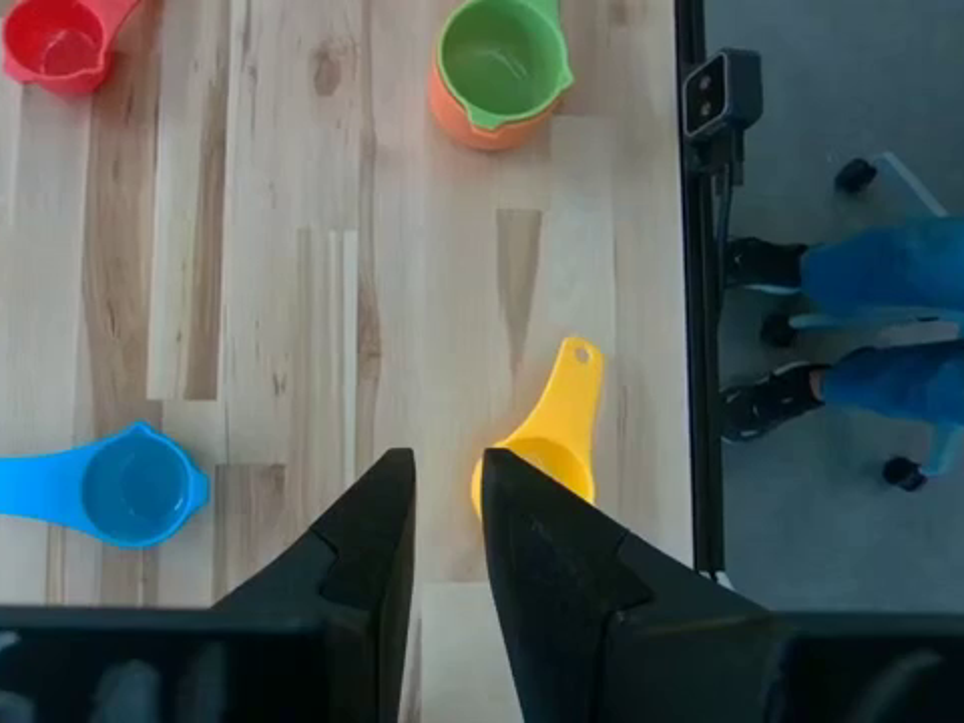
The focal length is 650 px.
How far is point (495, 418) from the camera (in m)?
0.430
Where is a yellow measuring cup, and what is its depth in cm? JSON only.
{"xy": [549, 440], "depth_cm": 39.1}
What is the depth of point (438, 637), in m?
0.414
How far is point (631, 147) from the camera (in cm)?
45.6
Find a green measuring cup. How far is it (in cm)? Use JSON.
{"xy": [501, 49], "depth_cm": 43.1}
